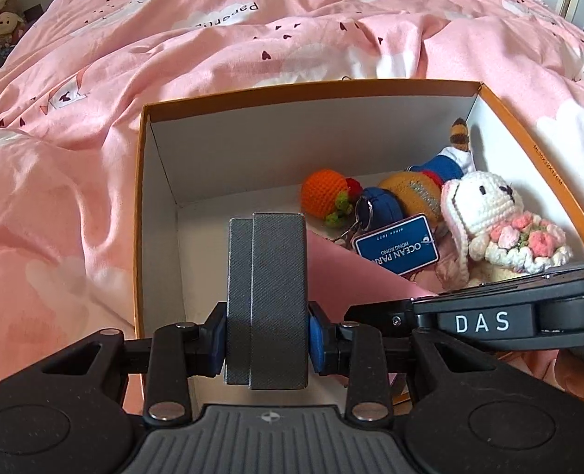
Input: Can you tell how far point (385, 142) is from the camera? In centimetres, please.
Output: 30
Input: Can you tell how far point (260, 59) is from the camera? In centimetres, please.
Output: 36
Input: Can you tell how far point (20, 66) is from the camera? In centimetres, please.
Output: 46
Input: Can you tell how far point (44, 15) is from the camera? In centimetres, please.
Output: 65
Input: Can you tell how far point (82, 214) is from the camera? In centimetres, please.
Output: 25
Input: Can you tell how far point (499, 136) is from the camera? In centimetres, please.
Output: 26
